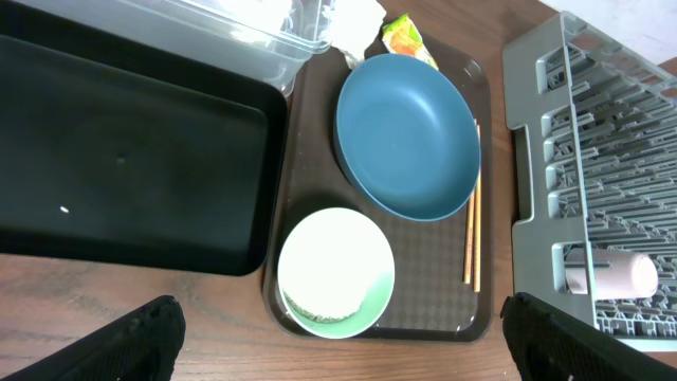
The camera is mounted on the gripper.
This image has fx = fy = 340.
Please report the left/right offset of the black tray at 142,132 from the gripper. Give it in cm. No need to be exact. Tell me briefly.
Roughly 18 centimeters left.

how far do the fingers have to go forward to get to the black tray at 142,132
Give it in cm. No need to be exact. Tell me briefly.
Roughly 23 centimeters ahead of the tips.

